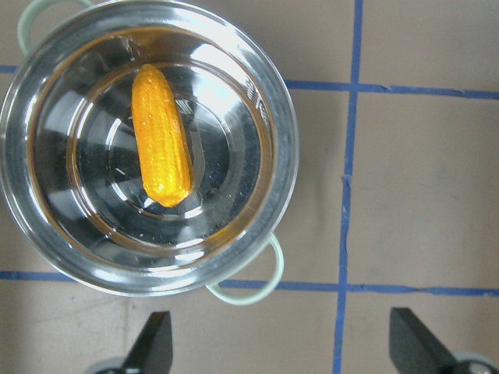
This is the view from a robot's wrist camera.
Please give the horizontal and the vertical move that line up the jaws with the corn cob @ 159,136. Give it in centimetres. 9.7 centimeters left, 8.8 centimeters up
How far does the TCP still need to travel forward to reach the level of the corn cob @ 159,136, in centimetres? 17.9 centimeters
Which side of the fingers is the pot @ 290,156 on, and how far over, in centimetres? 1.9 centimeters right
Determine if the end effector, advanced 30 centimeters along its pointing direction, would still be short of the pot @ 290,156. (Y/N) N
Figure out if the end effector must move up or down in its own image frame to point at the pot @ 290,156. Up
